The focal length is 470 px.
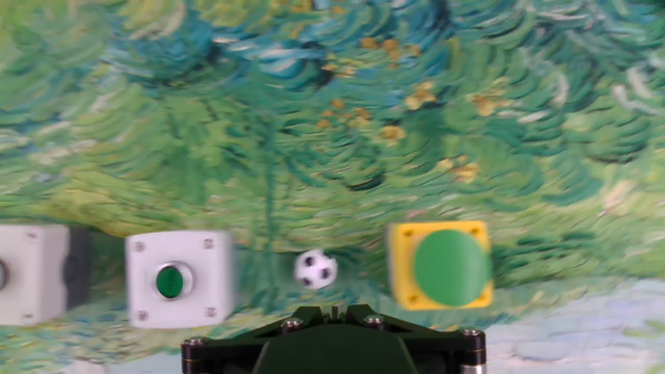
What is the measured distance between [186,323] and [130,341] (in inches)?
4.17

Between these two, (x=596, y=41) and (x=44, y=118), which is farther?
(x=596, y=41)

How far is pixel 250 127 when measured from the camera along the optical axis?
0.44 meters

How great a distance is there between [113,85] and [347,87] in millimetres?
218

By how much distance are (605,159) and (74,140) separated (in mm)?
504

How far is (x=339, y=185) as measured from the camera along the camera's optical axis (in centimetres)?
44.4

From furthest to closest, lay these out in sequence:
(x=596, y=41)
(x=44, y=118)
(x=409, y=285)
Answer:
1. (x=596, y=41)
2. (x=44, y=118)
3. (x=409, y=285)

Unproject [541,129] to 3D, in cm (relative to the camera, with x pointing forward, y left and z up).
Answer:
(45.6, -19.9, 6.2)

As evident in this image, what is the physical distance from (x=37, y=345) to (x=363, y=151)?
1.137ft

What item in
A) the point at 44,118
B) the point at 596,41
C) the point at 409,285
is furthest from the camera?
the point at 596,41

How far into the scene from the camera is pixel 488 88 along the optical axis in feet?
1.49

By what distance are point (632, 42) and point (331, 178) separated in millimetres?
327

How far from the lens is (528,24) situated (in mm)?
460

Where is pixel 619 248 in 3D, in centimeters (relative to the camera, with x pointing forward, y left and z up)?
(45.3, -27.3, -5.3)

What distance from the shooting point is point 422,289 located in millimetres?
361

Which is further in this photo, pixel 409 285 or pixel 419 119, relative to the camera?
pixel 419 119

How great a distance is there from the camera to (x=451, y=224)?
1.257ft

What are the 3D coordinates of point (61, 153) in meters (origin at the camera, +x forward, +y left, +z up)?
(0.434, 0.253, 0.037)

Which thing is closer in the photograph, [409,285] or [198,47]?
[409,285]

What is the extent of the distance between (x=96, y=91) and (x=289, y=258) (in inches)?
9.33

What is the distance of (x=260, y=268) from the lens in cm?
43.8

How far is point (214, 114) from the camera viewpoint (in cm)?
44.2

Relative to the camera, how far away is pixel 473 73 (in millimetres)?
455
